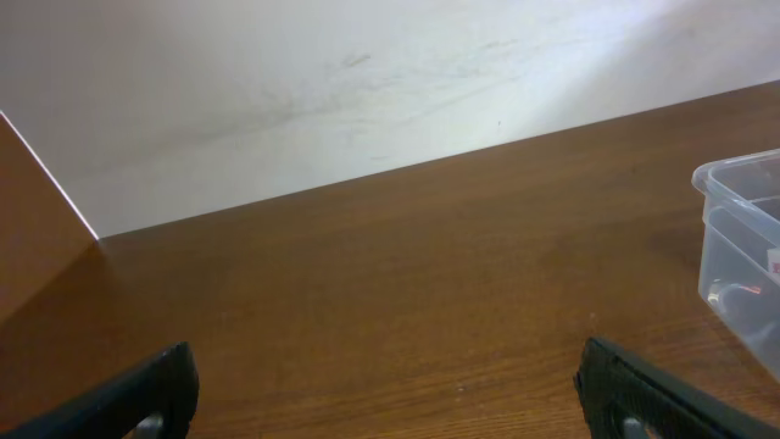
Question: How far are the tips of the gripper jaws from the container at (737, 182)? [cm]
Answer: Close to 28.4 cm.

